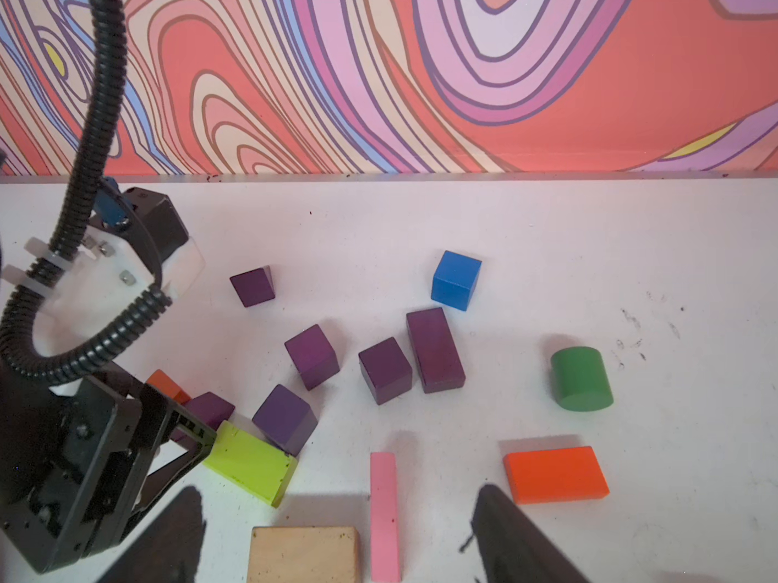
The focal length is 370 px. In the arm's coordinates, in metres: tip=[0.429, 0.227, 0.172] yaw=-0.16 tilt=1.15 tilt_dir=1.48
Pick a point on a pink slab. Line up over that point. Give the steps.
Pink slab: at (383, 515)
Spot straight below the gripper: (372, 566)
Gap right in the picture ≈ 0.008 m
Gap up in the picture ≈ 0.022 m
Picture right, in the arm's axes = (cos(yaw), sin(yaw)) = (cos(-0.16), sin(-0.16)) = (0.987, -0.159)
Picture up, in the arm's axes = (-sin(yaw), cos(yaw)) = (0.159, 0.987)
Move = gap right * picture right + gap up * picture up = 0.008 * (0.987, -0.159) + 0.022 * (0.159, 0.987) = (0.011, 0.020) m
Target = tip + move = (0.429, 0.227) + (0.011, 0.020) = (0.440, 0.247) m
Distance to move = sqrt(0.011^2 + 0.020^2) = 0.023 m
Lined up before moving (within 0.02 m)? 0.023 >= 0.02, so no
